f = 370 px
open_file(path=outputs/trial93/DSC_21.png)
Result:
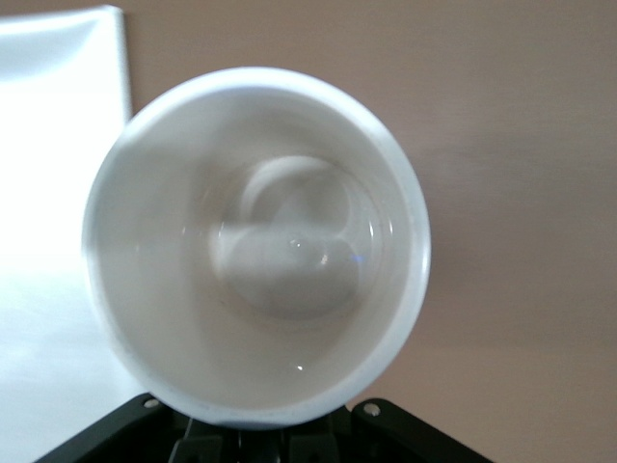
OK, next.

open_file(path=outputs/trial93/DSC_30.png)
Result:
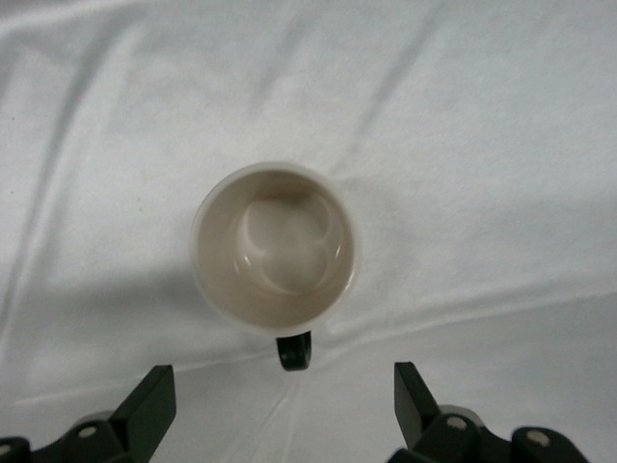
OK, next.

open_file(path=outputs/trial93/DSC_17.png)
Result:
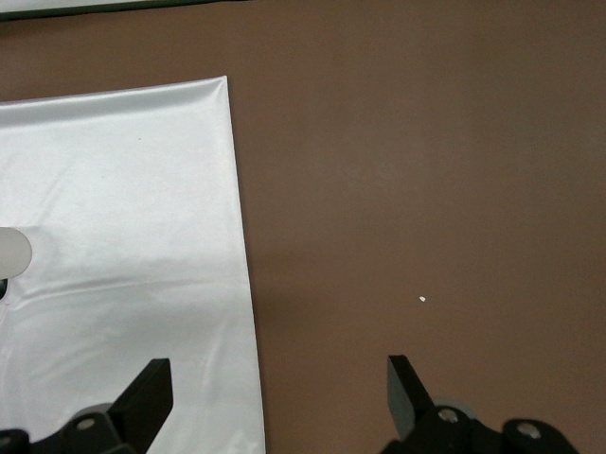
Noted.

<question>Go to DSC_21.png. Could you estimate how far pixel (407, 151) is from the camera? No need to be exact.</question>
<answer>Looks like 9 inches.</answer>
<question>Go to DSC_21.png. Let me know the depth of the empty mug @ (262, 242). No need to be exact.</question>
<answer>It's about 7 inches away.</answer>
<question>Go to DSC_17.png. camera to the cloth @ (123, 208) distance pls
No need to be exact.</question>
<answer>Close to 25 inches.</answer>
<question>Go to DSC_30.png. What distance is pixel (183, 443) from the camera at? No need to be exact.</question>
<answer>Somewhere near 12 inches.</answer>
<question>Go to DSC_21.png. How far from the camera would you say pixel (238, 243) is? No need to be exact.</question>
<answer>7 inches.</answer>
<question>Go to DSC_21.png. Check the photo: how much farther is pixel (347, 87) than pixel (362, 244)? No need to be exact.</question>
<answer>2 inches behind.</answer>
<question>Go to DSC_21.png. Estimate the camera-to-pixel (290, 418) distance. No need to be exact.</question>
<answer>Roughly 3 inches from the viewpoint.</answer>
